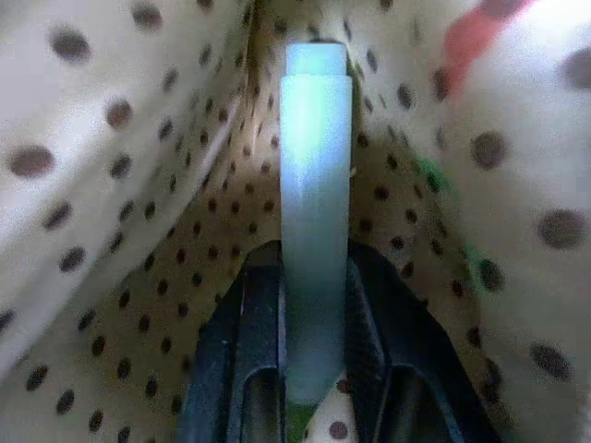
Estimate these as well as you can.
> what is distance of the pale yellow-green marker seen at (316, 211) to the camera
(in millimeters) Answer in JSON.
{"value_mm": 79}
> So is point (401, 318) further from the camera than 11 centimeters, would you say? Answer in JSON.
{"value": false}
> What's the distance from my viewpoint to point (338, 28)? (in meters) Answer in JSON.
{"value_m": 0.084}
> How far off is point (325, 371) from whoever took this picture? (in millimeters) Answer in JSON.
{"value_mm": 86}
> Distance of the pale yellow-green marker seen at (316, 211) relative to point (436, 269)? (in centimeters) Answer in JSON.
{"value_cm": 3.3}
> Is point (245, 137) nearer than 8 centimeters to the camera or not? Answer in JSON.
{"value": false}
